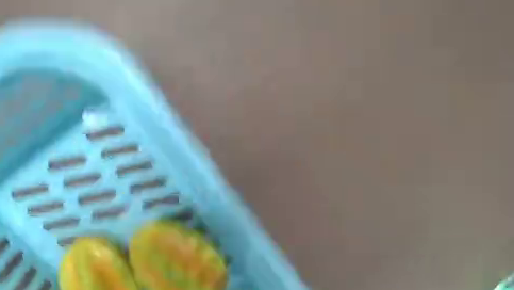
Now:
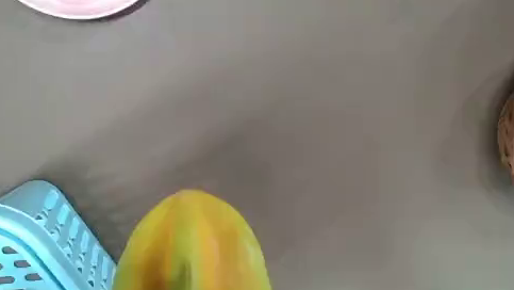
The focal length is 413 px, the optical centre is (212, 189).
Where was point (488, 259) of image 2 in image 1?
out of view
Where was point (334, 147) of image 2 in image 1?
out of view
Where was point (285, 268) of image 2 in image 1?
[460, 103]
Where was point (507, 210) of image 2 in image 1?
out of view
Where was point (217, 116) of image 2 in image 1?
out of view
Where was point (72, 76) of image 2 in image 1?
out of view
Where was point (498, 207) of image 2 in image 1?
out of view
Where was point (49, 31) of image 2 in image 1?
out of view
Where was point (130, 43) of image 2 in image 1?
out of view
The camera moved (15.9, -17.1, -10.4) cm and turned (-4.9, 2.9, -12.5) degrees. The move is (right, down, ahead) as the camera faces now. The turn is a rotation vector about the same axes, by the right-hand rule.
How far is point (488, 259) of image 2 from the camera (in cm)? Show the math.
Match in image 1: out of view, so can't triangulate
Estimated depth ≈ 55.6 cm
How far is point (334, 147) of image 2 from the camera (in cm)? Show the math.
Match in image 1: out of view, so can't triangulate
Estimated depth ≈ 47.9 cm
